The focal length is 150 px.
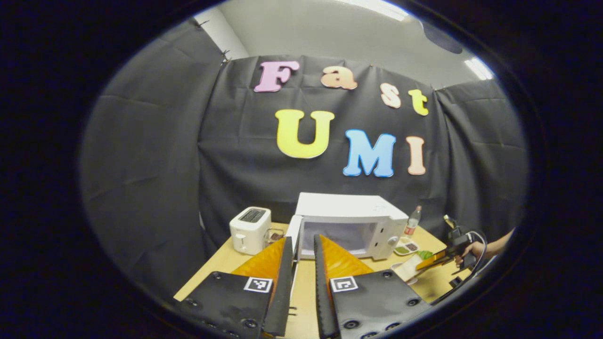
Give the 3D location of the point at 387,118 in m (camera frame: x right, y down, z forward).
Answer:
(0.576, -0.413, 0.836)

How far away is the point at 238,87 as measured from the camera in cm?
78.1

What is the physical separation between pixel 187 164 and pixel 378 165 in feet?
3.766

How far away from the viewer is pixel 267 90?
816mm

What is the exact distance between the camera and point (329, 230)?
0.659 metres

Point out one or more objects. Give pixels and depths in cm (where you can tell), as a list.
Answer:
- white toaster (249, 228): 51.5 cm
- water bottle (413, 221)
- white microwave (348, 221): 47.6 cm
- small glass container (275, 235)

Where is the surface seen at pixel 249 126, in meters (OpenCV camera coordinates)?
(-0.312, -0.314, 0.821)

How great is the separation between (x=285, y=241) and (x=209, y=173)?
880 millimetres

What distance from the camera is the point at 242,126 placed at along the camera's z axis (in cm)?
81.7

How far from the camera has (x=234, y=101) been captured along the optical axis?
79.4 centimetres

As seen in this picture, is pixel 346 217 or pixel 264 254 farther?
pixel 346 217

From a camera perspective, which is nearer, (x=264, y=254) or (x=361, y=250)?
(x=264, y=254)

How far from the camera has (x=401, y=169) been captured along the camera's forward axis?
862mm

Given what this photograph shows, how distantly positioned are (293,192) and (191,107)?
0.852m

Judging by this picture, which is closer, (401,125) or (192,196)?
(192,196)

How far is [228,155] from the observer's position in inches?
31.71

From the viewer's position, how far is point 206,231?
0.848 meters

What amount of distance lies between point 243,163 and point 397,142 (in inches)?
39.23
